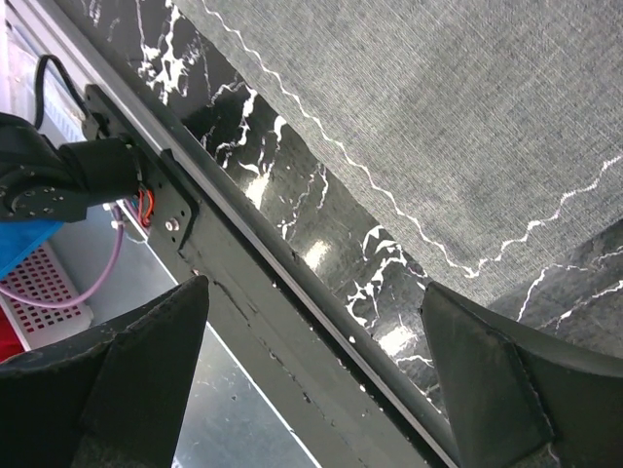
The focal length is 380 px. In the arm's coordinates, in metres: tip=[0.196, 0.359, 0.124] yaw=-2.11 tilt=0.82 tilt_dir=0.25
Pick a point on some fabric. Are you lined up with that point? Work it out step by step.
Fabric: at (465, 117)
Where the gripper would land if it went straight down: (423, 222)
Error right in the picture ≈ 0.020 m
Error up in the picture ≈ 0.062 m
Picture right, in the arm's axes = (cos(yaw), sin(yaw)) = (cos(-2.11), sin(-2.11)) = (-0.513, -0.858)
Picture up, in the arm's axes = (-sin(yaw), cos(yaw)) = (0.858, -0.513)
Move = error right * picture right + error up * picture up = 0.020 * (-0.513, -0.858) + 0.062 * (0.858, -0.513) = (0.043, -0.049) m
Goal = tip + move = (0.196, 0.359) + (0.043, -0.049) = (0.239, 0.310) m
Distance to move = sqrt(0.043^2 + (-0.049)^2) = 0.065 m
Lined up (within 0.02 m)? 0.065 >= 0.02, so no
